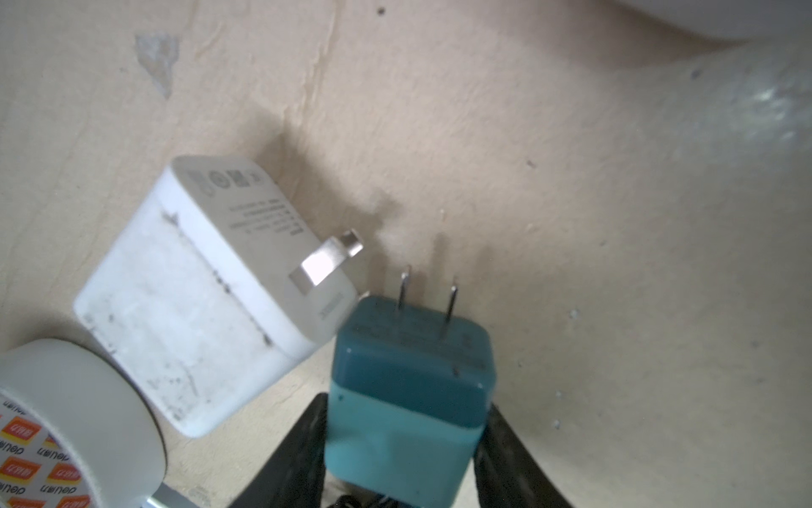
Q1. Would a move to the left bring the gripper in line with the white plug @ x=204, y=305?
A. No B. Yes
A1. B.

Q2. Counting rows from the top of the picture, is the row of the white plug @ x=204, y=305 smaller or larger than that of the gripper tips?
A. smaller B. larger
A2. A.

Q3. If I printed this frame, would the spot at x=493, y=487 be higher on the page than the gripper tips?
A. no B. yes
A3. A.

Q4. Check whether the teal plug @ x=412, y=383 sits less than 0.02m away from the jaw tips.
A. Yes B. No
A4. B.

